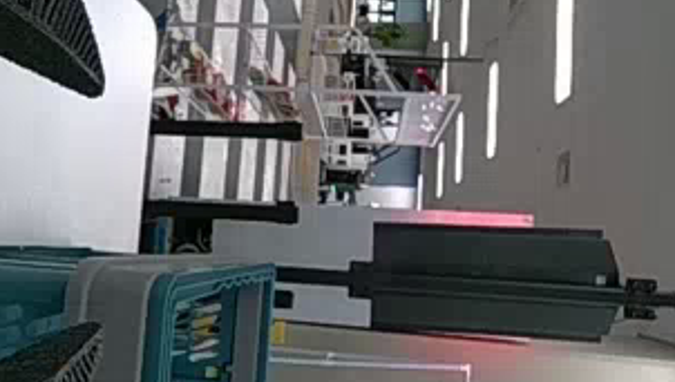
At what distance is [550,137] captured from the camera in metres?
4.299

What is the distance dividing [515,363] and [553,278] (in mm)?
860

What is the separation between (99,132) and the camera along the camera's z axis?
1.949ft

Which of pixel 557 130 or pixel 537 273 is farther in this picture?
pixel 557 130

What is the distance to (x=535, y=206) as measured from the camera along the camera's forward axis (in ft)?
14.341

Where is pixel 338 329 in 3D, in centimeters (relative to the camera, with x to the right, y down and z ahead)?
(0.1, 63.2, 219.3)

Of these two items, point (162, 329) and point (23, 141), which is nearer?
point (162, 329)

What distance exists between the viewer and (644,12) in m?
3.269

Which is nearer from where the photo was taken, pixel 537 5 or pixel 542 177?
pixel 542 177

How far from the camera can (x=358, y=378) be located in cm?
215.2

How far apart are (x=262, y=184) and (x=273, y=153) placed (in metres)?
0.492

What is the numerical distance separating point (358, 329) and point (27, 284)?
205.3cm

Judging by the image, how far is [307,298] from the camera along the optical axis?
7.413ft

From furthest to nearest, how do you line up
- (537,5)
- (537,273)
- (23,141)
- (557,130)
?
(537,5)
(557,130)
(537,273)
(23,141)

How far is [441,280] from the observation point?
56.52 inches

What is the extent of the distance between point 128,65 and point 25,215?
0.936 ft

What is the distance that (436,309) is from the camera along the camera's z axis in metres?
1.504

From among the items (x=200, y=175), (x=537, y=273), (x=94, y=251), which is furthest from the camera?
(x=200, y=175)

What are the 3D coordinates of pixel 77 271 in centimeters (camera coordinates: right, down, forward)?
(-14.3, 4.4, 25.2)

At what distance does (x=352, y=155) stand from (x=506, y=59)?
82.97 inches

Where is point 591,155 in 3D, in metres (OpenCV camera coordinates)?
(1.787, -0.250, 3.608)

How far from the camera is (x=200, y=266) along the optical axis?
1.007 ft

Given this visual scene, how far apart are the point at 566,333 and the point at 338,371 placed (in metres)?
1.013
